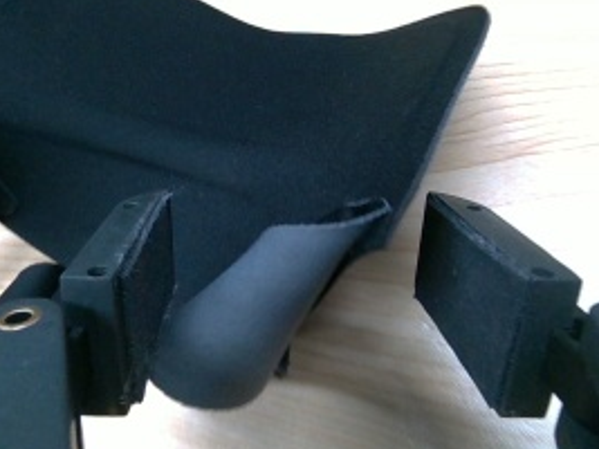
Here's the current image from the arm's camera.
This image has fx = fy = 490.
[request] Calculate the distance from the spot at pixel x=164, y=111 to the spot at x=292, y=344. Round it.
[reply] roughly 0.11 m
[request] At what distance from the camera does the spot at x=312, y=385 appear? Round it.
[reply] roughly 0.14 m
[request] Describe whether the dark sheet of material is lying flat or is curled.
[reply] It is curled, with part of it rolled or folded over.
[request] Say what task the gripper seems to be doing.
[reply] It seems to be picking up or folding a dark, flexible sheet of material.
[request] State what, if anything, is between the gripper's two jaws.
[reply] A curled part of a dark, flexible sheet is between the open jaws, and it isn't clearly gripped.
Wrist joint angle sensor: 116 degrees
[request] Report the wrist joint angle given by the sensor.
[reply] 116 degrees
